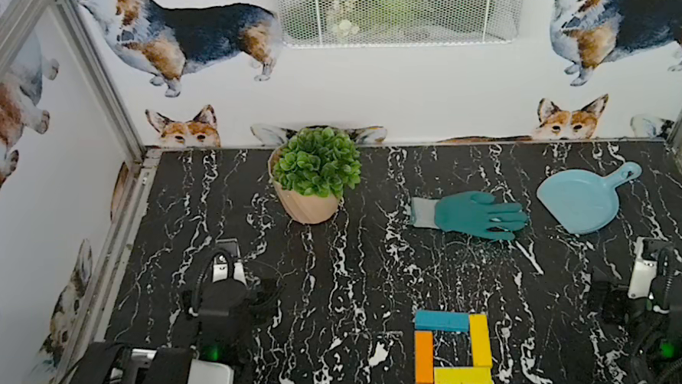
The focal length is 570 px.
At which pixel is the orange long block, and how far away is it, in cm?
(424, 339), 95.0 cm
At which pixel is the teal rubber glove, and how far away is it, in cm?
(489, 216), 110.3 cm
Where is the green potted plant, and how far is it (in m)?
(310, 176), 0.975 m
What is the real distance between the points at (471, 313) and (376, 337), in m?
0.17
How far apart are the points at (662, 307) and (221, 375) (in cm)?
54.7
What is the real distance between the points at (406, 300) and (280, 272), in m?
0.23
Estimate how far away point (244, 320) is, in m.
0.76
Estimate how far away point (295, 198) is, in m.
1.03
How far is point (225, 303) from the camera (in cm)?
72.9
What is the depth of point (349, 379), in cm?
91.3
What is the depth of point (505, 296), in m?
1.00
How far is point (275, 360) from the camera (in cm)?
93.1
